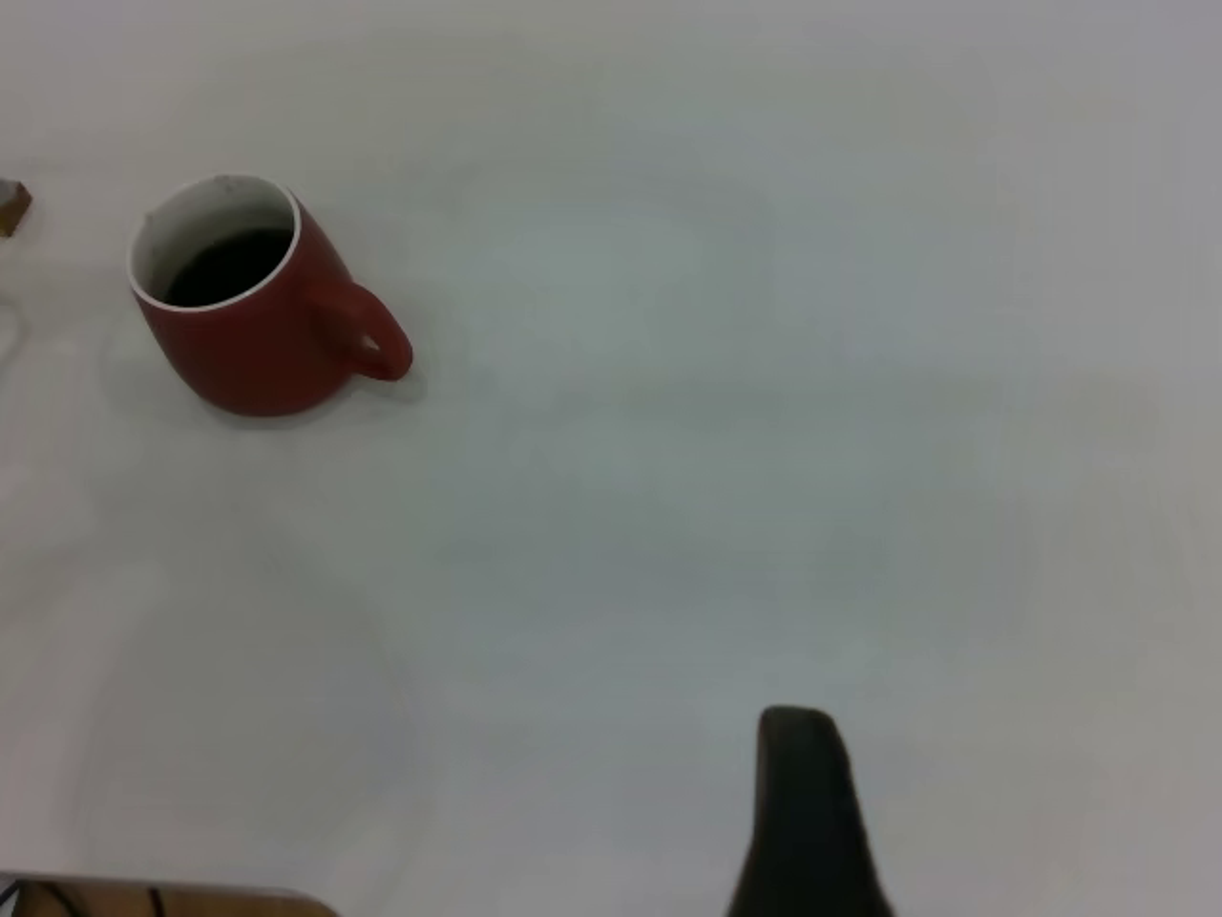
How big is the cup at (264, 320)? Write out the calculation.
Real span ≈ 11.4 cm
Edge pixels: (167, 200), (329, 399)
Apparent span = √((329 - 167)² + (399 - 200)²) = 257 px
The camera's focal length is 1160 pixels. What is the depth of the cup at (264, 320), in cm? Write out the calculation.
Distance from the camera = focal length × real span / apparent span = 1160 × 11.4 / 257 = 51.5 cm
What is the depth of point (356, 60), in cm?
68.5
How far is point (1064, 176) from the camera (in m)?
0.59
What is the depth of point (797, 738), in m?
0.12
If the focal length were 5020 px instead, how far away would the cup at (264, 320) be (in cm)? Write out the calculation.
Distance from the camera = focal length × real span / apparent span = 5020 × 11.4 / 257 = 222.7 cm
